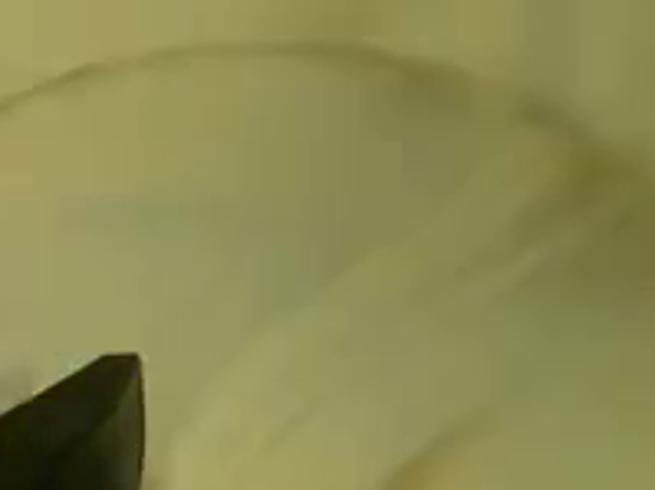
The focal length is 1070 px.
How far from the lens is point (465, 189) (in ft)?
0.422

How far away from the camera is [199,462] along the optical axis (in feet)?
0.482

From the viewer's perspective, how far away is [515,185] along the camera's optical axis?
12.7 cm

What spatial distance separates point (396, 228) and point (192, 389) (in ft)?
0.120

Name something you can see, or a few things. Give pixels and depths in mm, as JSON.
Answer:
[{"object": "yellow cloth", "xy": [330, 110], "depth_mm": 128}]

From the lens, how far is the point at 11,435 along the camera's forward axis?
8.3 centimetres

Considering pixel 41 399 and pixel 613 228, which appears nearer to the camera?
pixel 41 399

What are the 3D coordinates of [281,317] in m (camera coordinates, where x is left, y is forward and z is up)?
(0.006, 0.139, -0.009)

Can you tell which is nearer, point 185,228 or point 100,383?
point 100,383

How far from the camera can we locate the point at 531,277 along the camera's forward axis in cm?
13.2

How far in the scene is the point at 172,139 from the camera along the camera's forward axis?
13.4 cm

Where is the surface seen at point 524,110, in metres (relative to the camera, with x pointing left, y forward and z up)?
(-0.022, 0.122, 0.016)

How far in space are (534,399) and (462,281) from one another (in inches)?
0.73

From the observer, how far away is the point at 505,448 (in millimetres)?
141

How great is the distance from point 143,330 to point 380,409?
0.033m

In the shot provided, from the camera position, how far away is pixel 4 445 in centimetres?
8.2
